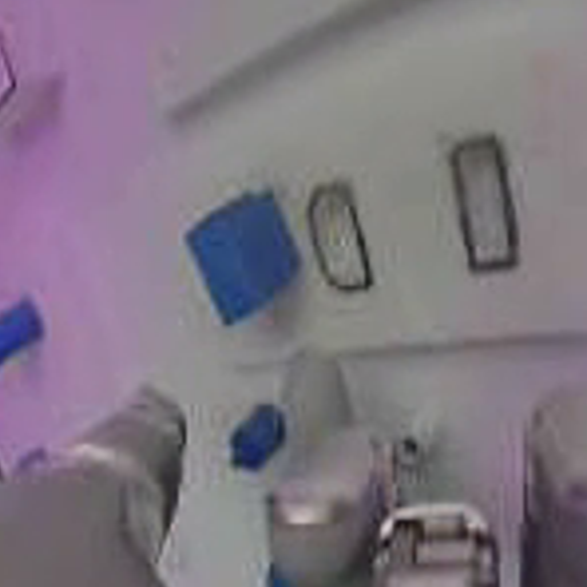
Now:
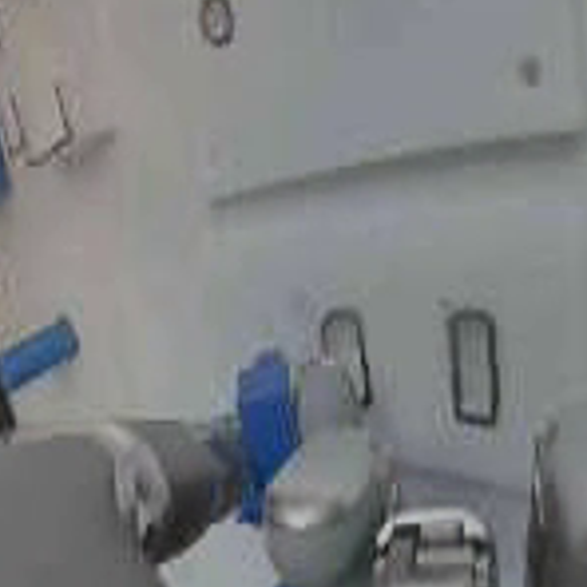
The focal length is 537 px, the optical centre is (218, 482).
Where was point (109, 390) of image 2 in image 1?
[76, 356]
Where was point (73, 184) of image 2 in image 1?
[22, 145]
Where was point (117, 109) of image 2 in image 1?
[62, 44]
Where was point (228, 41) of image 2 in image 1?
out of view
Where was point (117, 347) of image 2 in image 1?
[82, 308]
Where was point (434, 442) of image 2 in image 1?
[448, 307]
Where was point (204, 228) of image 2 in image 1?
[165, 145]
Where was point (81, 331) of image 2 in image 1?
[43, 306]
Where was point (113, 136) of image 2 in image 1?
[60, 79]
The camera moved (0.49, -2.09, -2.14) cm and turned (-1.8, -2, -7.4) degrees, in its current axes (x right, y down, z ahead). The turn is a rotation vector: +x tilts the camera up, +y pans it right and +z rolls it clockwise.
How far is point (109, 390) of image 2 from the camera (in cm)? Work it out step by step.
Match in image 1: (76, 356)
Lens distortion: too large to triangulate
Estimated depth ≈ 25.6 cm
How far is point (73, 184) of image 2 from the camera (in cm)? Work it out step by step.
Match in image 1: (22, 145)
Lens distortion: too large to triangulate
Estimated depth ≈ 21.3 cm
